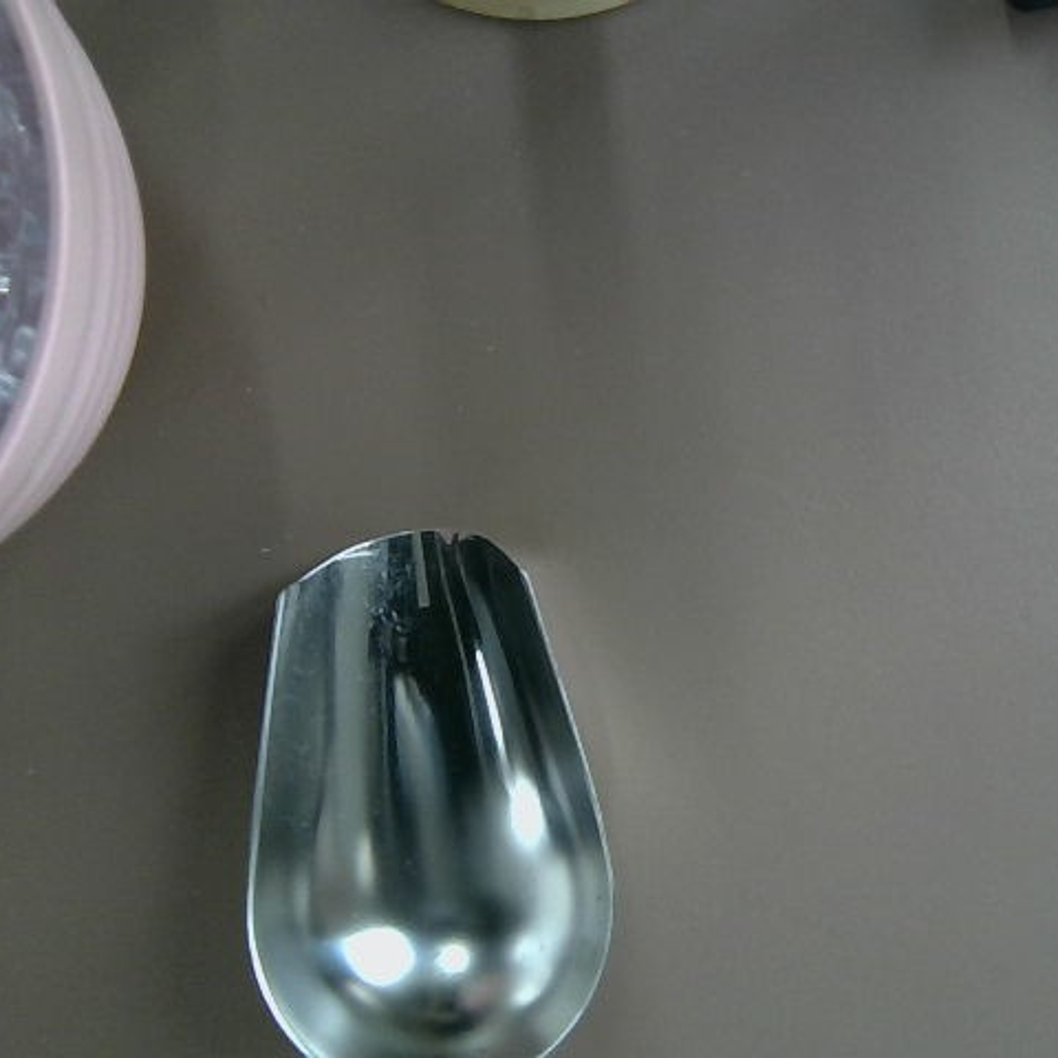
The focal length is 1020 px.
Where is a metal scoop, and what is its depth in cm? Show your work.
Position in the image: (430, 838)
Endpoints: (254, 794), (596, 794)
Size in pixels = 596 - 254 = 342 px
Physical size: about 9.3 cm
Depth = focal length * physical size / size in pixels = 1020 * 9.3 / 342 = 27.7 cm
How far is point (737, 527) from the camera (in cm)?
29.8
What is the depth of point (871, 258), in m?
0.292
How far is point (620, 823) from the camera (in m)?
0.310
